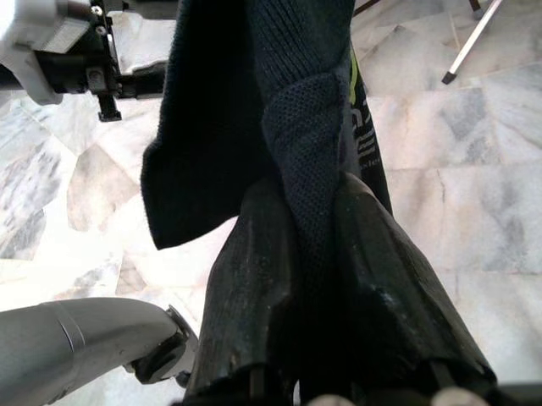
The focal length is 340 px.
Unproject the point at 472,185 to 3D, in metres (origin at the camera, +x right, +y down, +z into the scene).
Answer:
(0.515, -0.027, 0.861)

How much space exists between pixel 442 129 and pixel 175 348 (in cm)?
87.8

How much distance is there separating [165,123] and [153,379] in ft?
1.475

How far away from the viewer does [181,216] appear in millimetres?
107

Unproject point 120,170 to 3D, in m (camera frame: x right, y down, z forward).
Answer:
(-0.513, -0.089, 1.163)

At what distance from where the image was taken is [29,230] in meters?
1.143

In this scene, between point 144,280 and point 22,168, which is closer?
point 144,280

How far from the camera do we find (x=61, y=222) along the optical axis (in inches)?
44.25

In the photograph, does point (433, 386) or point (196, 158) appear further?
point (196, 158)

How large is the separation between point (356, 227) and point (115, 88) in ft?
0.615

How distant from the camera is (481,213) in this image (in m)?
0.825

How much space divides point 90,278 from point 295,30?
1.107 metres

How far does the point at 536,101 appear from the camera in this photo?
920 mm

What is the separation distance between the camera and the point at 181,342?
45.6 centimetres

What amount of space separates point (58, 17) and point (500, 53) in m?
1.218

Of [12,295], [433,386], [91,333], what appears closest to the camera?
[433,386]

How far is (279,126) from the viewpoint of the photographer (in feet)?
0.235

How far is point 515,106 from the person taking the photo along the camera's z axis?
92.9cm

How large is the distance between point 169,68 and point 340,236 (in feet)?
0.176

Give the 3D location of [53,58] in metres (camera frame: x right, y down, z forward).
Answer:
(-0.112, -0.071, 0.175)

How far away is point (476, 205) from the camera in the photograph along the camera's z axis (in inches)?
32.95

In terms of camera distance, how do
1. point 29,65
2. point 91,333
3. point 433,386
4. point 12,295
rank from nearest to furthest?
point 433,386, point 29,65, point 91,333, point 12,295

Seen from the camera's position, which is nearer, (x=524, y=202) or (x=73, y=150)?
(x=524, y=202)
